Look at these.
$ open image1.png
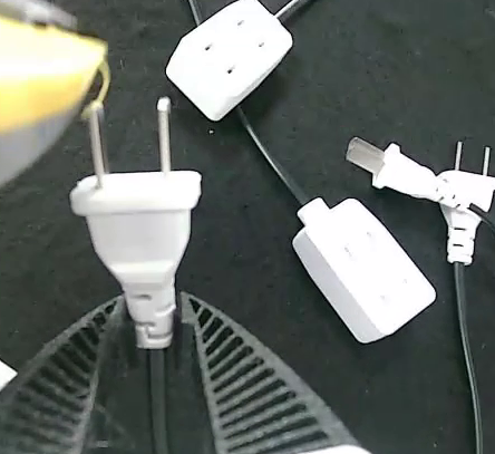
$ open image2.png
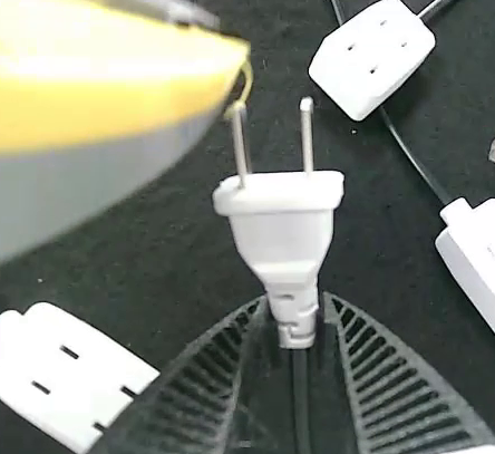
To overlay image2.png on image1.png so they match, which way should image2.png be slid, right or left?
Left
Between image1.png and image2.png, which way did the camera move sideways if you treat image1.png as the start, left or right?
Left
